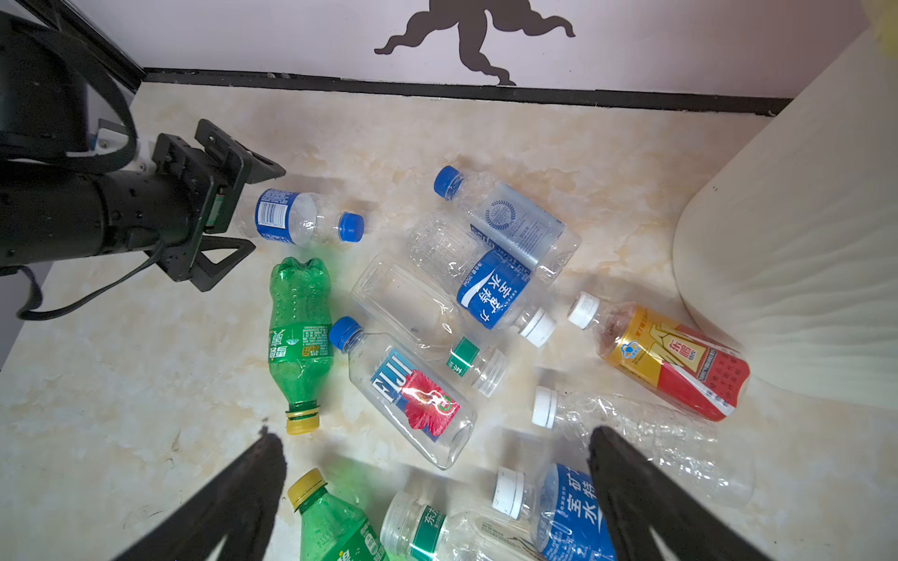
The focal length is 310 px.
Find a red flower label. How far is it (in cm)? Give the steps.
Pixel: (431, 410)
Opposite edges: (401, 387), (448, 426)
Span in the image = √((448 - 401)² + (426 - 387)²) = 61 px
Physical span ≈ 5.1 cm
Depth = focal length · physical span / span in the image = 310 · 5.1 / 61 = 25.9 cm
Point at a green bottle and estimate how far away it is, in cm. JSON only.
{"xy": [300, 353], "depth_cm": 30.1}
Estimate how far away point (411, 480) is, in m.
0.309
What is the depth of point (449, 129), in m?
0.412
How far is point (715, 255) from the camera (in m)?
0.263
